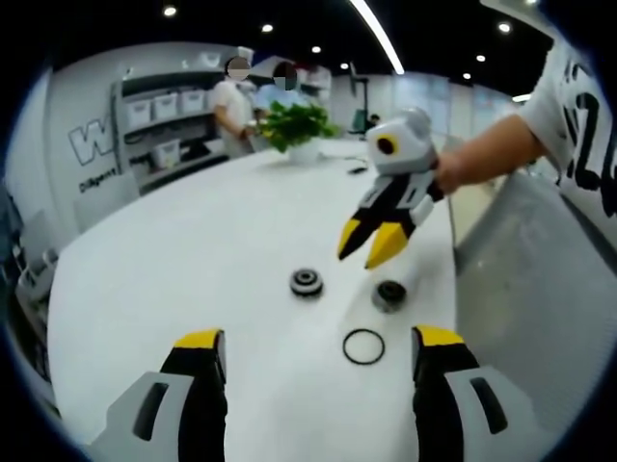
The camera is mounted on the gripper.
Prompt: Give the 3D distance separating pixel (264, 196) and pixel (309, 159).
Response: ~42.8 centimetres

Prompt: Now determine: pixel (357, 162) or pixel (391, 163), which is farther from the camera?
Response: pixel (357, 162)

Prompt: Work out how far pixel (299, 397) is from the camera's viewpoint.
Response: ~14.2 centimetres

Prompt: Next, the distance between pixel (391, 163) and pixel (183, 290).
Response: ~33.6 centimetres

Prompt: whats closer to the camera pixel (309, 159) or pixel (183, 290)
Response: pixel (183, 290)

